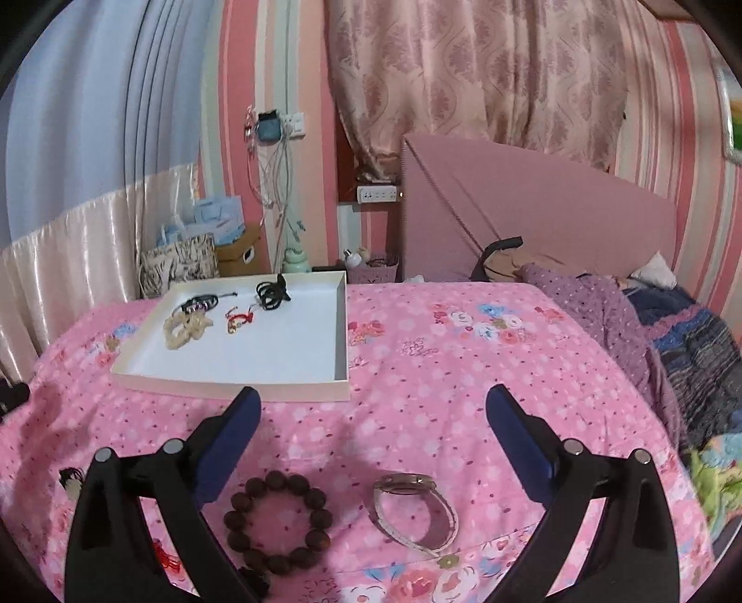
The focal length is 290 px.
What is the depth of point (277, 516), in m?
0.181
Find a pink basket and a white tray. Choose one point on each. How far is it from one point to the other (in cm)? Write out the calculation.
Pink basket: at (364, 275), depth ≈ 105.3 cm
White tray: at (292, 352), depth ≈ 35.5 cm
Offset across the image ≈ 18.7 cm
Depth offset = 105.3 − 35.5 = 69.8 cm
Distance = √(offset across the image² + depth offset²) = √(18.7² + 69.8²) = 72.3 cm
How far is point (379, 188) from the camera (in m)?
0.968
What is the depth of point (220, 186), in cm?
93.4
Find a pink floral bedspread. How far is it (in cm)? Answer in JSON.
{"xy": [429, 348], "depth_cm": 35.3}
